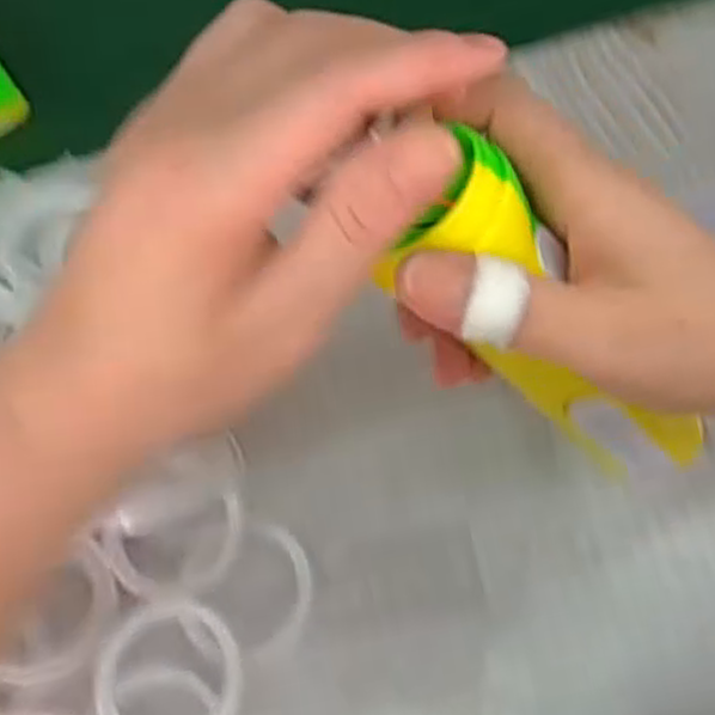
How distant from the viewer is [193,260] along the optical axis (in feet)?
0.721

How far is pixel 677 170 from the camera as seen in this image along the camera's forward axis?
0.425 meters

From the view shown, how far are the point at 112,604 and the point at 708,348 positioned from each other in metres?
0.251

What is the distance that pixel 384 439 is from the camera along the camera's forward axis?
410mm

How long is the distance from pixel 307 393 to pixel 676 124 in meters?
0.213

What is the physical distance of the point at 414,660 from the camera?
390 mm

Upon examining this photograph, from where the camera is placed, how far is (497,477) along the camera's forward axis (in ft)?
1.314

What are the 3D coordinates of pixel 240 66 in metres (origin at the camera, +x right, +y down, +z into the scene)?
(-0.029, -0.073, 0.231)

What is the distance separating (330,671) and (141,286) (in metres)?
0.220

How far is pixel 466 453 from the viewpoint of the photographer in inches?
15.85

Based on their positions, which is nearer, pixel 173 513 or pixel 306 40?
pixel 306 40

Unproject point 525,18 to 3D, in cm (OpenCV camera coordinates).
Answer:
(10.9, -22.1, 58.6)

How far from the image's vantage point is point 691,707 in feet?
1.207

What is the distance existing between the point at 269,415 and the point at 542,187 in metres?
0.184

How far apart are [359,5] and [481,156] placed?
40.4 cm

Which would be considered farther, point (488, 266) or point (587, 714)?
point (587, 714)

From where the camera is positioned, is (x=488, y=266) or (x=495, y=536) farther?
(x=495, y=536)

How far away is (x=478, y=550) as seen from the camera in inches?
15.60

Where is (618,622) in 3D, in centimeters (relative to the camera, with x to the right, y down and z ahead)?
(10.5, 10.5, 38.3)

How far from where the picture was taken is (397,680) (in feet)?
1.274

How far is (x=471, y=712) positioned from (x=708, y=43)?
0.319m
